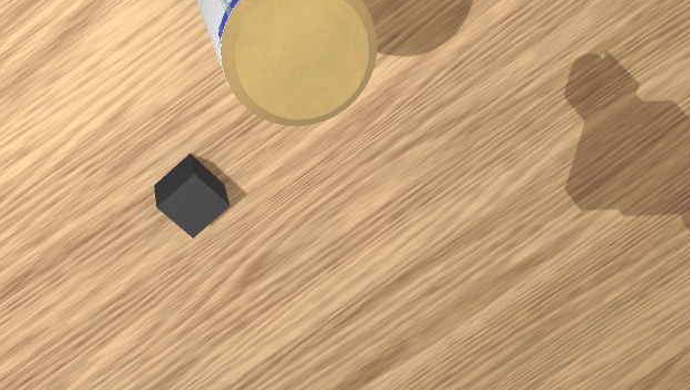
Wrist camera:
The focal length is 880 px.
(1) Would you say the cube near [191, 196] sits under 7.9 inches away from the camera?
A: Yes B: No
Solution: B
(2) How much extra distance from the camera does point [138, 60] have compared with the can near [285, 32]?
A: 5 inches B: 2 inches
Solution: A
(3) Which sits closer to the camera, point [329, 19] or point [241, 309], in this frame?
A: point [241, 309] B: point [329, 19]
Solution: B
(4) Going by depth from the camera, is point [109, 314] the nearer one relative to point [20, 74]?
A: Yes B: No
Solution: B
(5) What's the as-the-crow-flies distance from the can near [285, 32] to the cube near [191, 196]?
A: 4 inches B: 6 inches
Solution: B
